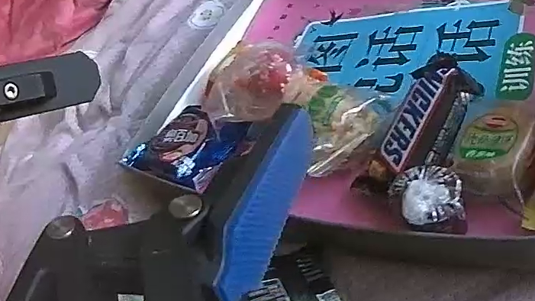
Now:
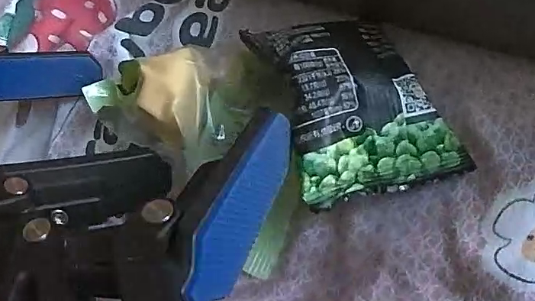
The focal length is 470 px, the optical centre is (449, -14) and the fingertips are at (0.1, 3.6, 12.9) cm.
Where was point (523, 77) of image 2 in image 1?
[420, 280]
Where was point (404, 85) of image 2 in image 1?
[326, 299]
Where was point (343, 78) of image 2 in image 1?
[282, 299]
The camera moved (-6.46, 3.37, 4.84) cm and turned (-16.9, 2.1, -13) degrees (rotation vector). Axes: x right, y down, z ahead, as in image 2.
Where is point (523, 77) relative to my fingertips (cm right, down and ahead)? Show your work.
Same point in image 1: (420, 280)
Lens distortion: too large to triangulate
Depth by eye ≈ 14.9 cm
Right of the camera = (x − centre x) × depth / focal length = (523 − 449) × 14.9 / 470 = 2.3 cm
Down from the camera = (y − centre y) × depth / focal length = (77 − (-14)) × 14.9 / 470 = 2.9 cm
Offset = (right, down, depth) − fingertips = (2.3, 2.9, 14.9) − (0.1, 3.6, 12.9) = (2.2, -0.7, 2.0) cm
Is that point where the fingertips would close? no
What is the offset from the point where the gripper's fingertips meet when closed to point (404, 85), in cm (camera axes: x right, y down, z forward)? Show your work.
Same point in image 1: (326, 299)
Lens distortion: too large to triangulate
Depth by eye ≈ 13.3 cm
Right of the camera = (x − centre x) × depth / focal length = (404 − 449) × 13.3 / 470 = -1.3 cm
Down from the camera = (y − centre y) × depth / focal length = (85 − (-14)) × 13.3 / 470 = 2.8 cm
Offset = (right, down, depth) − fingertips = (-1.3, 2.8, 13.3) − (0.1, 3.6, 12.9) = (-1.4, -0.8, 0.4) cm
Is that point where the fingertips would close? maybe
